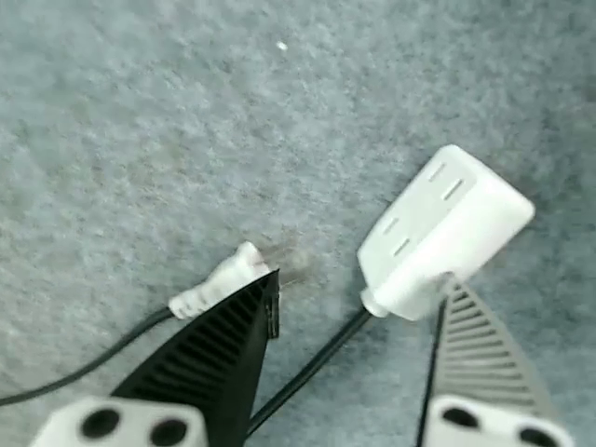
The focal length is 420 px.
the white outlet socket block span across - 3.3 cm
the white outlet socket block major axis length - 5.1 cm
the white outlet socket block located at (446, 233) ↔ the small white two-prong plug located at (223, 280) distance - 7.5 cm
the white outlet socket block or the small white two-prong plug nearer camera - the white outlet socket block
